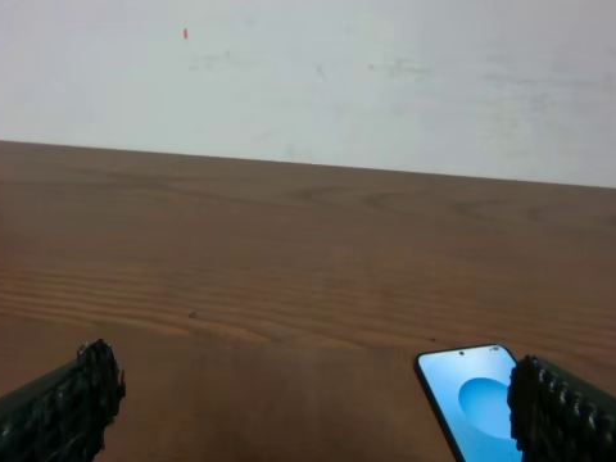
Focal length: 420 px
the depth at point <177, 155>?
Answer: 63.0 cm
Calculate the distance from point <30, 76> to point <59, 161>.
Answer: 12.8 cm
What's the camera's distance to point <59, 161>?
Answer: 59.6 cm
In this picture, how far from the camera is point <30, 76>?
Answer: 59.5 cm
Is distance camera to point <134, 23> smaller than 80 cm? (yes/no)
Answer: Yes
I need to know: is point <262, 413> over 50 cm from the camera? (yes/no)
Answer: No
